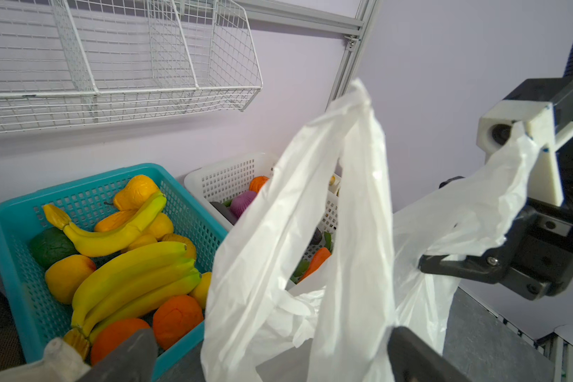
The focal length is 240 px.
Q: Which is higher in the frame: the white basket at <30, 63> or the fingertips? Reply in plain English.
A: The white basket at <30, 63> is higher in the frame.
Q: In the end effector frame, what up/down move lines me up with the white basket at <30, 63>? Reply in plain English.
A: About 106 mm up.
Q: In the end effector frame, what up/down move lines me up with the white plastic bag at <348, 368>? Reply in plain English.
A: About 9 mm down.
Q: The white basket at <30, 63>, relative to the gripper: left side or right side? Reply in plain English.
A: For the white basket at <30, 63>, it's left.
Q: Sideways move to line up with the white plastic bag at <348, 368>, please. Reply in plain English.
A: Estimate: 33 mm right.
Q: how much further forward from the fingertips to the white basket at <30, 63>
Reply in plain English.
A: Something like 297 mm.
